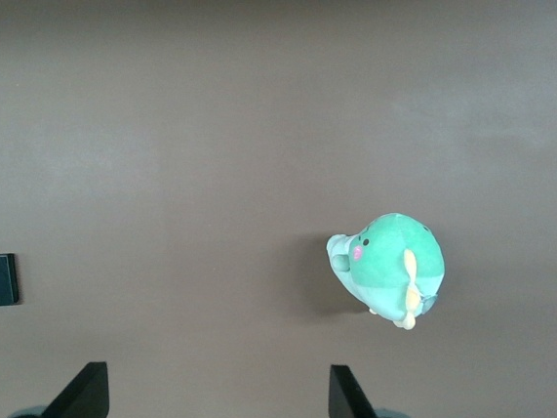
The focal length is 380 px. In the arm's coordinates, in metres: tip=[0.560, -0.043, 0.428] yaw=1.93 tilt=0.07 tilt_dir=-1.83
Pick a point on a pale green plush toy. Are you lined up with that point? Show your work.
Pale green plush toy: pixel (391, 264)
Where the gripper would land: (254, 253)
Gap right in the picture ≈ 0.155 m
Gap up in the picture ≈ 0.009 m, ignoring height (the point only appears below the landing spot because of the viewpoint)
Picture right, in the arm's axes = (cos(yaw), sin(yaw)) = (cos(1.93), sin(1.93)) = (-0.352, 0.936)
Picture up, in the arm's axes = (-sin(yaw), cos(yaw)) = (-0.936, -0.352)
Move = gap right × picture right + gap up × picture up = 0.155 × (-0.352, 0.936) + 0.009 × (-0.936, -0.352) = (-0.063, 0.142) m
Goal = tip + move = (0.560, -0.043) + (-0.063, 0.142) = (0.497, 0.099) m
Length of the move = √((-0.063)² + 0.142²) = 0.155 m
Lined up (within 0.02 m)? 0.155 ≥ 0.02, so no
